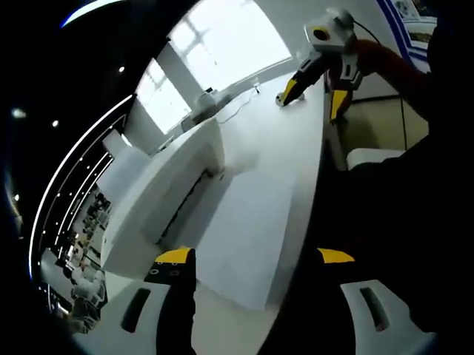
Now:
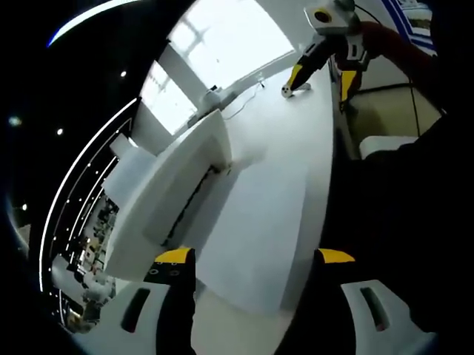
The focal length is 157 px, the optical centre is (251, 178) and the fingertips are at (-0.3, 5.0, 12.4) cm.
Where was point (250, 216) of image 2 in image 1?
[242, 219]
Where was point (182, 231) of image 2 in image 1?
[176, 231]
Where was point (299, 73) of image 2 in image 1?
[293, 89]
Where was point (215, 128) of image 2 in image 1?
[211, 134]
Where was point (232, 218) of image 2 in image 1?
[225, 221]
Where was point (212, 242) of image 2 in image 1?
[205, 243]
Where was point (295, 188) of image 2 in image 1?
[283, 196]
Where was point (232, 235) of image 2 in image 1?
[225, 236]
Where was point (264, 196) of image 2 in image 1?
[255, 202]
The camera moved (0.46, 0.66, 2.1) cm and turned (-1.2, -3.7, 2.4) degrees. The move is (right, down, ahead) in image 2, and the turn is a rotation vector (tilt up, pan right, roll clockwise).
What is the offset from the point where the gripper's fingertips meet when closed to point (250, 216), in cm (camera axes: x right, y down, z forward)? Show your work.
Match in image 1: (242, 219)
Lens distortion: small
Corrected for the turn = (242, 219) rotated by (1.2, 3.7, -2.4) degrees = (254, 216)
Disparity in x = 254 - 250 = 4 px, too small to triangulate
Depth by eye ≈ 19.5 cm
Right of the camera = (x - centre x) × depth / focal length = (250 - 251) × 19.5 / 157 = -0.1 cm
Down from the camera = (y - centre y) × depth / focal length = (216 - 178) × 19.5 / 157 = 4.7 cm
Offset = (right, down, depth) - fingertips = (-0.1, 4.7, 19.5) - (-0.3, 5.0, 12.4) = (0.2, -0.3, 7.1) cm
Is that point where the fingertips would close? no
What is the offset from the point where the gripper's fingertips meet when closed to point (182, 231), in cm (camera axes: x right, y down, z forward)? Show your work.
Match in image 1: (176, 231)
Lens distortion: too large to triangulate
Depth by eye ≈ 30.4 cm
Right of the camera ≈ -15.0 cm
Down from the camera ≈ 11.7 cm
Offset = (right, down, depth) - fingertips = (-15.0, 11.7, 30.4) - (-0.3, 5.0, 12.4) = (-14.7, 6.7, 18.0) cm
Is that point where the fingertips would close? no
